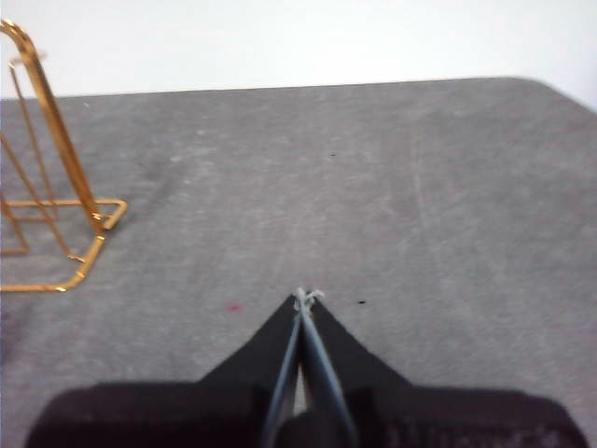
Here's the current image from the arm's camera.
Camera distance of point (x=250, y=263) (m)? Digits only.
0.332
Relative to the camera, is point (x=227, y=216) farther off than point (x=420, y=258)?
yep
Would you say point (x=325, y=167) or point (x=317, y=209) is farther from the camera?
point (x=325, y=167)
Ranking point (x=71, y=318) and point (x=436, y=219) by distance from the camera, which comes out farther?
point (x=436, y=219)
Distance of point (x=250, y=263) relative to point (x=227, y=216) (m)? Digits only.
0.076
Estimate, in the real 3D scene, the distance from point (x=420, y=258) to point (x=317, y=209). In m, please. Digits only.
0.109
